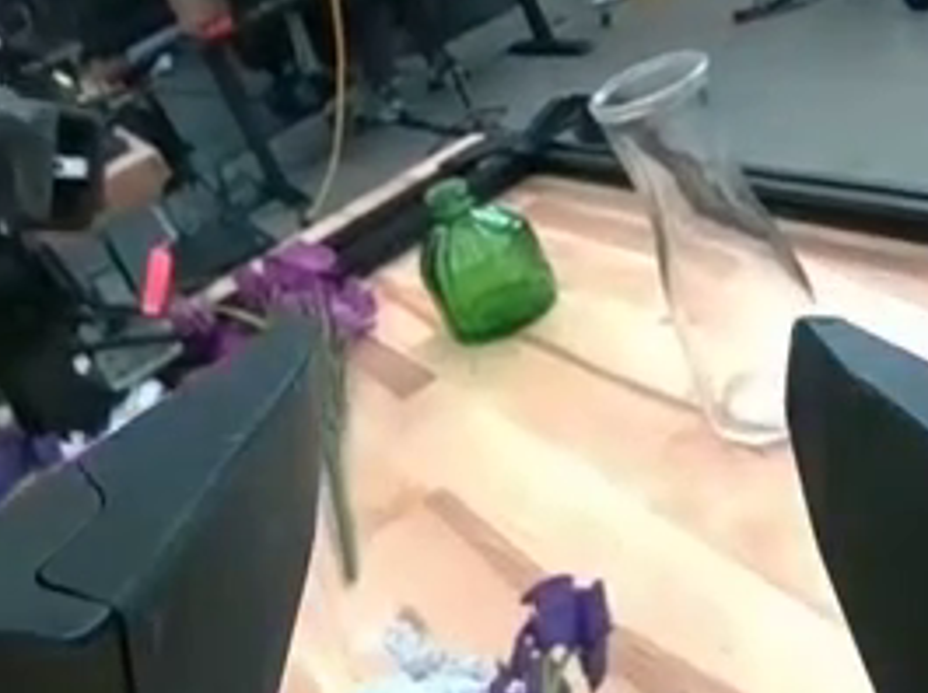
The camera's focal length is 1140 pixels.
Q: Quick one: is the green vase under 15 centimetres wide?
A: yep
